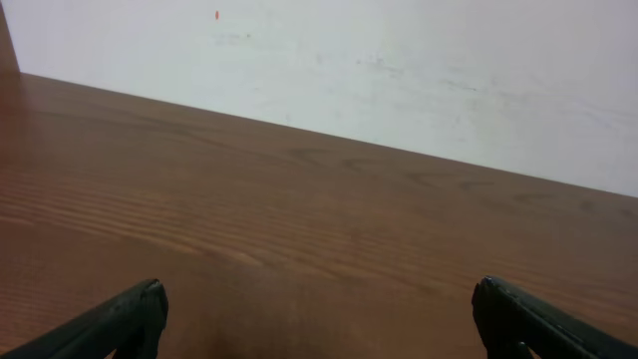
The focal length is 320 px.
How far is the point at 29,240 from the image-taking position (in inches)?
11.35

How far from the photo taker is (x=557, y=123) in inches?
23.04

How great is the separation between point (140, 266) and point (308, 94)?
0.392 meters

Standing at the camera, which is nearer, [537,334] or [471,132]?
[537,334]

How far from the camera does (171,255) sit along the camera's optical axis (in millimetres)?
306

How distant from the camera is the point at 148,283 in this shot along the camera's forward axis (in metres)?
0.087

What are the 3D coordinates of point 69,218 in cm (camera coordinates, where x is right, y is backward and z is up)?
(-25.1, -31.9, -3.8)

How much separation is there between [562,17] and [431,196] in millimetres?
349

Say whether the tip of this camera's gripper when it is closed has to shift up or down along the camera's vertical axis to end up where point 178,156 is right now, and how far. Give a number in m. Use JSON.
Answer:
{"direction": "up", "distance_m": 0.068}

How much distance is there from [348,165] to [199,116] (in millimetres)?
277

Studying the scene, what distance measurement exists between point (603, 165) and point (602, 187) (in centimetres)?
5.6

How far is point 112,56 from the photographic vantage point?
0.551 meters

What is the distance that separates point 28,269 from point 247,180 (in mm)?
234

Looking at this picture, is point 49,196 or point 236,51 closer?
point 49,196

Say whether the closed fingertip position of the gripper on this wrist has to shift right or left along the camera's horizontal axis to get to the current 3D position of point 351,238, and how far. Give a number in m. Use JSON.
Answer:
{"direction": "right", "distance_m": 0.035}

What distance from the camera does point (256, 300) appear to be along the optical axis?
0.930 ft

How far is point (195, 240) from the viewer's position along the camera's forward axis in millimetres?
328

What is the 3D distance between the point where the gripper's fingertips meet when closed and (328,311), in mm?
211

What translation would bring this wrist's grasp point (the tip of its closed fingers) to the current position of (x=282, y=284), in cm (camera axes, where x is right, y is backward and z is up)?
(-3.6, -20.8, -6.4)

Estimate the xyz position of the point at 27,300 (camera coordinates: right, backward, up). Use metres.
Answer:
(-0.223, -0.243, -0.091)

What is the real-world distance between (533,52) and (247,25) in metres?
0.469

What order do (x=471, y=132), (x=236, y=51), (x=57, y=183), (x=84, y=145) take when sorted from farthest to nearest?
(x=471, y=132), (x=236, y=51), (x=84, y=145), (x=57, y=183)

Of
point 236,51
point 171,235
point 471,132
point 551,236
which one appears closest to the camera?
point 171,235

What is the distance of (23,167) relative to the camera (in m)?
0.369

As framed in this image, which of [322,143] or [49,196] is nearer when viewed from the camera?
[49,196]

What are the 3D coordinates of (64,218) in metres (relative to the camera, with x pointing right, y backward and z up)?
(-0.255, -0.317, -0.038)

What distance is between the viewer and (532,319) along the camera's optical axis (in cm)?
7.1
